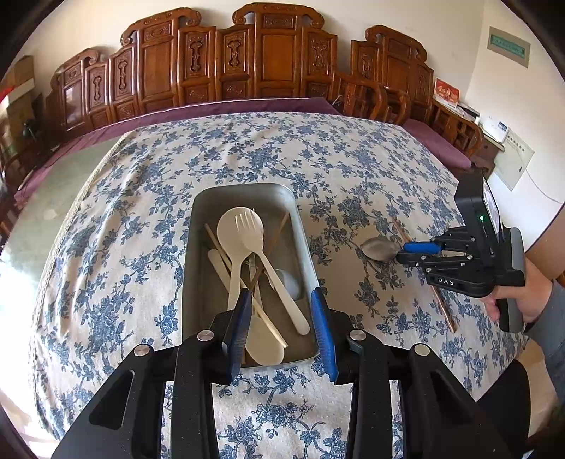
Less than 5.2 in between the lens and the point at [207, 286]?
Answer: nope
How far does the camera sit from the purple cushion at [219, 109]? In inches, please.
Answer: The purple cushion at [219, 109] sits about 35.3 in away.
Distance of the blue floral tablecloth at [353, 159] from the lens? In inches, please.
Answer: Estimated at 17.2 in.
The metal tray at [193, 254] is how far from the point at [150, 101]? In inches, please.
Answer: I get 50.8 in.
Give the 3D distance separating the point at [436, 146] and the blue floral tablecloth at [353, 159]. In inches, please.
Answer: 31.8 in
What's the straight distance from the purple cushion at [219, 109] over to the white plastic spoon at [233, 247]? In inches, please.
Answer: I get 37.4 in.
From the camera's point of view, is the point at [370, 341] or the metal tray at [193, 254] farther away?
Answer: The metal tray at [193, 254] is farther.
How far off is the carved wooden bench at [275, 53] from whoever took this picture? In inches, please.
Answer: That's 35.0 in.
